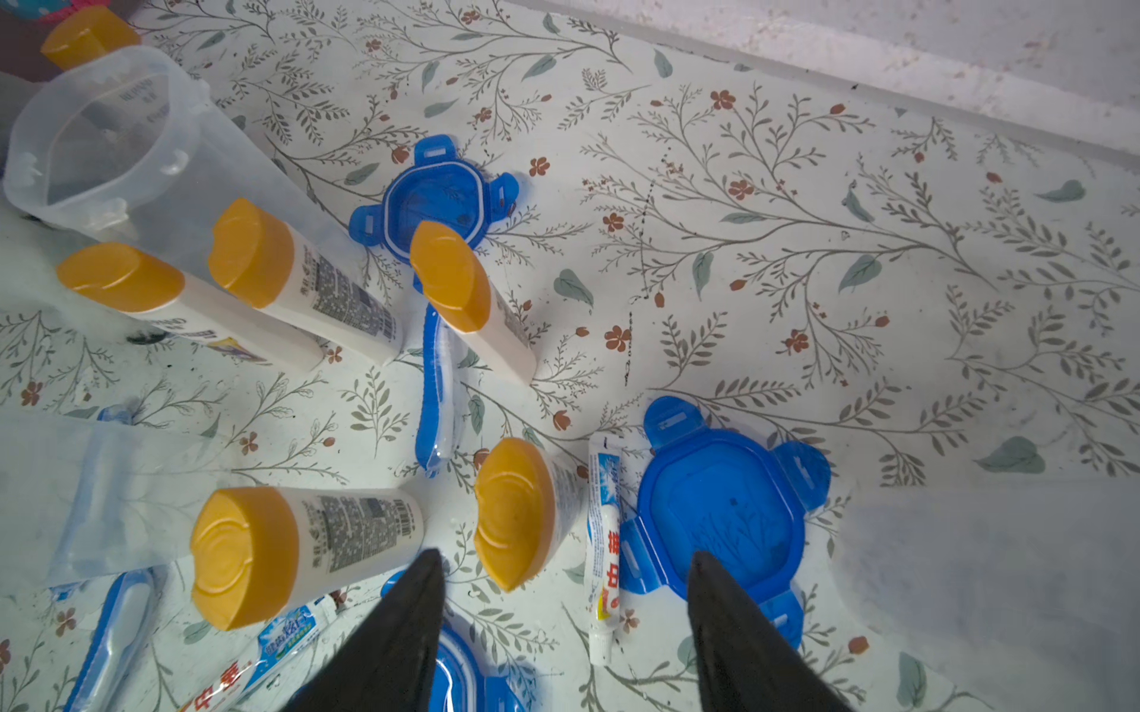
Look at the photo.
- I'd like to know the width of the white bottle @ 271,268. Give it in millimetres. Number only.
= 35
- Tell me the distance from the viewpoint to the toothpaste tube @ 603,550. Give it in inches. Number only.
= 8.2
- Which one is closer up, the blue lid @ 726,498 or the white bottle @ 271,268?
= white bottle
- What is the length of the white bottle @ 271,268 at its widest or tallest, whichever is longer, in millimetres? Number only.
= 114
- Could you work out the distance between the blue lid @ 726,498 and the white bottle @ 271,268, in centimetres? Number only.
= 24.4
